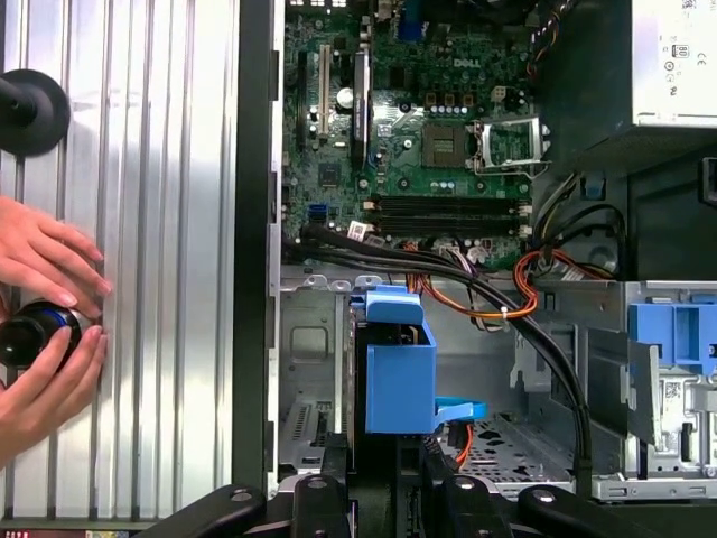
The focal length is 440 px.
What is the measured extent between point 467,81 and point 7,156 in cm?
45.5

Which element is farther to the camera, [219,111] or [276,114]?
[219,111]

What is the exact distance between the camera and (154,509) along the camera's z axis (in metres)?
0.430

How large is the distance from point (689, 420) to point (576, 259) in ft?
0.629

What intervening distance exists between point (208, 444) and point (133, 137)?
12.20 inches

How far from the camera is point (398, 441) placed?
0.127 meters

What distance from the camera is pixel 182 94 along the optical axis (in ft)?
1.424

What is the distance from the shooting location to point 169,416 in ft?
1.414

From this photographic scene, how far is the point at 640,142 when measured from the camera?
12.91 inches

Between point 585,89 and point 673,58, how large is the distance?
0.064 meters

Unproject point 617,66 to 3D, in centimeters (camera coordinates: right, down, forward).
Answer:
(18.3, -14.7, 31.0)

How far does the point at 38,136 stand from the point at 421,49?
379 millimetres

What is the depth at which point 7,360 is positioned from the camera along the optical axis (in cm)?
37.6

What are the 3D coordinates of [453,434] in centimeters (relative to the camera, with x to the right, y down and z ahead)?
(6.4, 10.9, 30.1)

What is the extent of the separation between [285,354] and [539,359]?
0.235 metres

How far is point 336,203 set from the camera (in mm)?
424

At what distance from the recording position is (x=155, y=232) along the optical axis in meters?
0.433

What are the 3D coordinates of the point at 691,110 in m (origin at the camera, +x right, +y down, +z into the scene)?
(0.225, -0.110, 0.296)

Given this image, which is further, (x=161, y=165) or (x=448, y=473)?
(x=161, y=165)

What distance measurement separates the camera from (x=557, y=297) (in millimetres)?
379

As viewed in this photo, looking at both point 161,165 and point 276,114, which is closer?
point 276,114

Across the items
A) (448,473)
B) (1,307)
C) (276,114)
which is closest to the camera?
(448,473)

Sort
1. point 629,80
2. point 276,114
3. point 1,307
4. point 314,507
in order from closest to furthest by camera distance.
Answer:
point 314,507 → point 276,114 → point 629,80 → point 1,307
